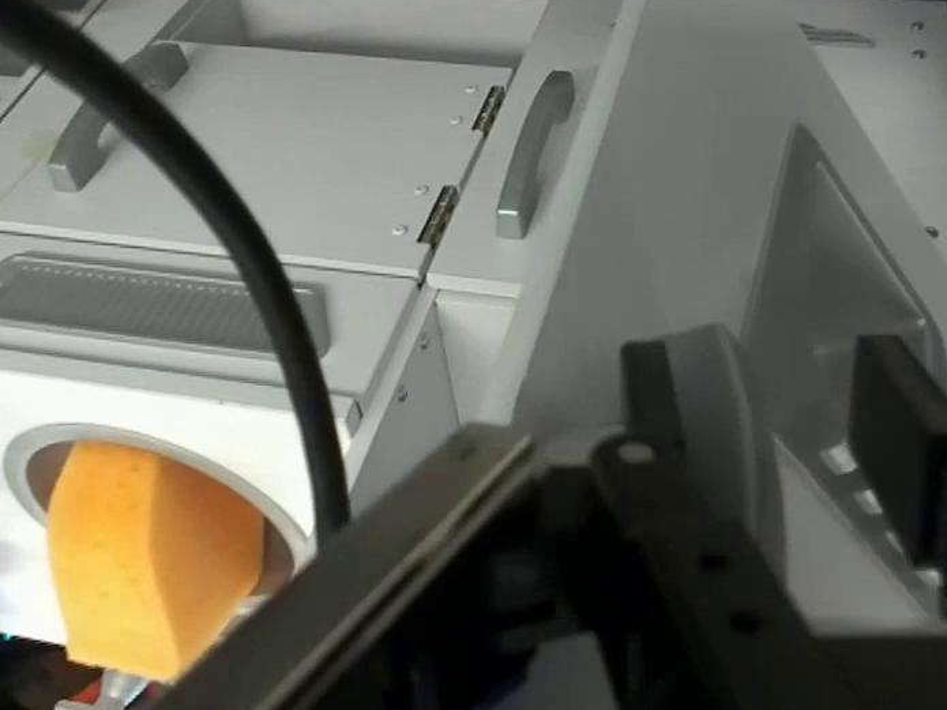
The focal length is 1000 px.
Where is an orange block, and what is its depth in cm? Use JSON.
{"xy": [154, 528], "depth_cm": 45.5}
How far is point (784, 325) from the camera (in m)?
0.212
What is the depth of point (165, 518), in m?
0.463
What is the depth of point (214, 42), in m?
0.676
